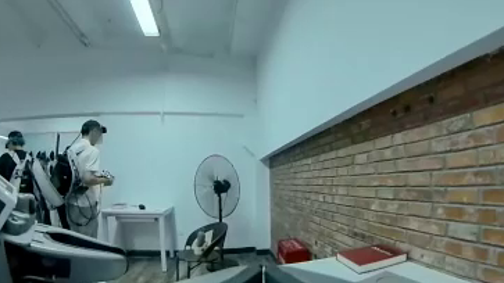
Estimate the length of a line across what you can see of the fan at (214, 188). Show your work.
Real span: about 54.5 cm
Opposite edges: (195, 188), (239, 188)
Span in the image = 239 - 195 = 44 px
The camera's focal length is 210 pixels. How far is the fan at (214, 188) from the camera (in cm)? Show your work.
Depth = focal length * real span / span in the image = 210 * 54.5 / 44 = 260.1 cm
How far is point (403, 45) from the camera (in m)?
0.584
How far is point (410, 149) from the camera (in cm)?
73.2
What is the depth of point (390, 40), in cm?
63.9
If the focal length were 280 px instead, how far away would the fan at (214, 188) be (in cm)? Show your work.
Depth = focal length * real span / span in the image = 280 * 54.5 / 44 = 346.8 cm
